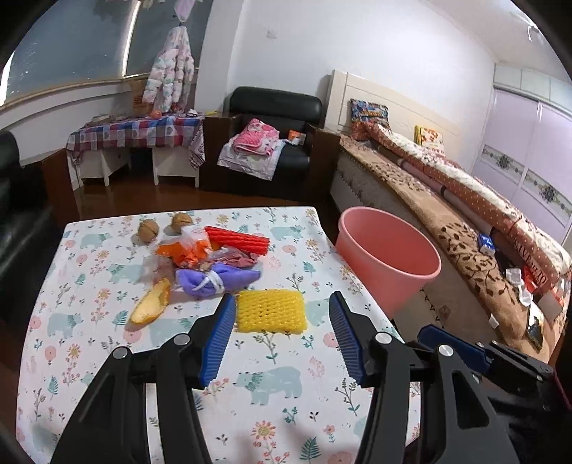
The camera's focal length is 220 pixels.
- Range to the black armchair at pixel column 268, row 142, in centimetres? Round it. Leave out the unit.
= 129
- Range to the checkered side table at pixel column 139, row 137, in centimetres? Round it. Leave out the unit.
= 118
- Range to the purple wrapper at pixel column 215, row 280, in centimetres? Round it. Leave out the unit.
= 24
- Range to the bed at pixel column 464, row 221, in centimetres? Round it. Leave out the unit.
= 61
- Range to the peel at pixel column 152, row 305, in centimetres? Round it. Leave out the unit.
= 21
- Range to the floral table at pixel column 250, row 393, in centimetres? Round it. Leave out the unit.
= 17
